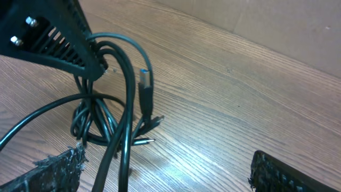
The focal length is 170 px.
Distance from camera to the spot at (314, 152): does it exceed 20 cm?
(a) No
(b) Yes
b

